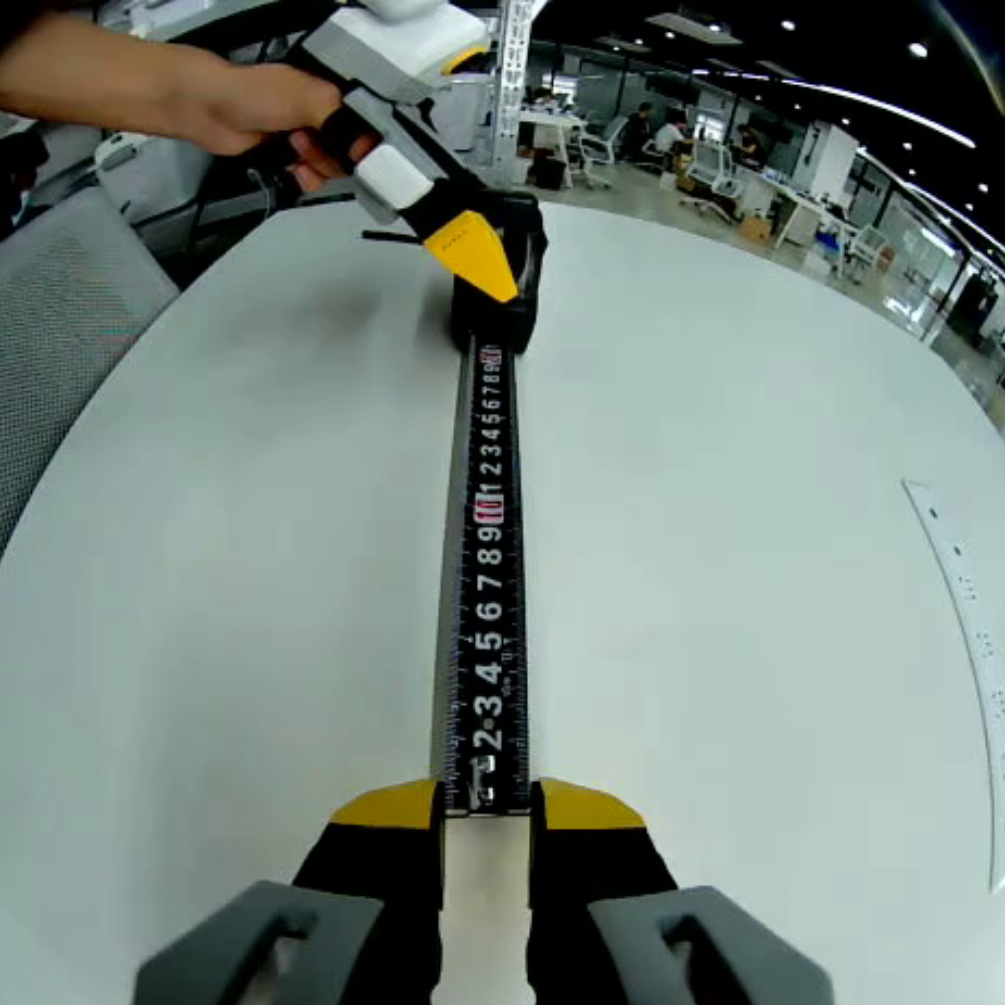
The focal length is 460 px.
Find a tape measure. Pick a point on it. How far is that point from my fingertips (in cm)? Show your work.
Where the fingertips would meet: at (503, 763), depth ≈ 12.5 cm
Tape measure: at (489, 663), depth ≈ 13.2 cm
Forward = object depth - fingertip depth = 13.2 - 12.5 = 0.7 cm
Right of the fingertips ≈ -0.4 cm
Down from the fingertips ≈ -3.0 cm
Distance = √(forward² + right² + down²) = √(0.7² + (-0.4)² + (-3.0)²) = 3.1 cm
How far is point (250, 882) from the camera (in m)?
0.103
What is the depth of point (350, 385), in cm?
20.8
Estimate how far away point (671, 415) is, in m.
0.212
